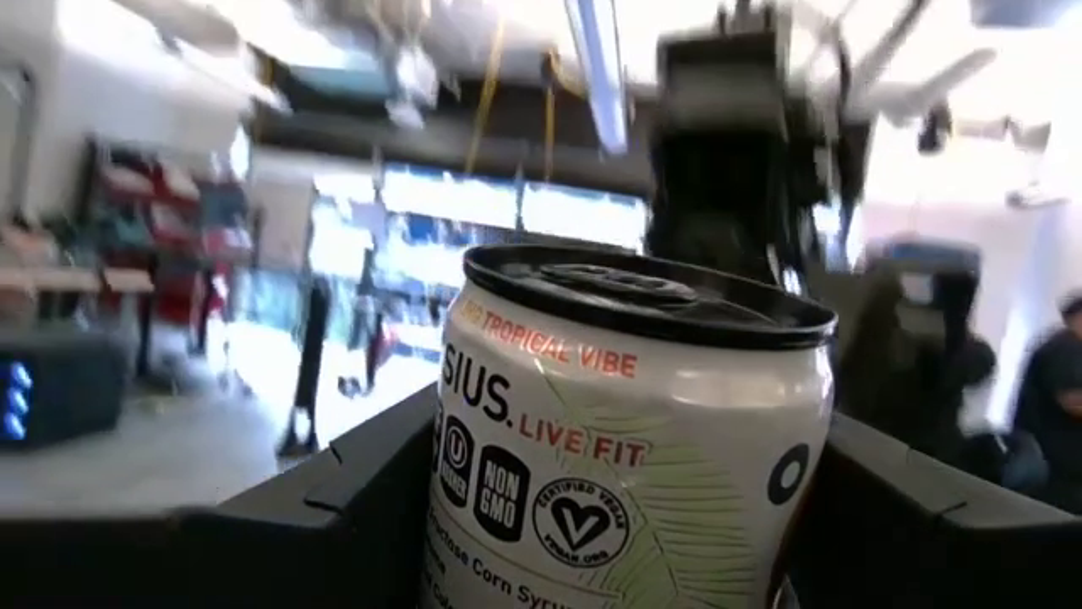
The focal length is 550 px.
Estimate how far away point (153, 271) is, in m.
3.670
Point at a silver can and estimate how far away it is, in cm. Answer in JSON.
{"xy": [636, 383], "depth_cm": 6.2}
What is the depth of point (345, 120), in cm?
432.7
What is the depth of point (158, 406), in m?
3.516
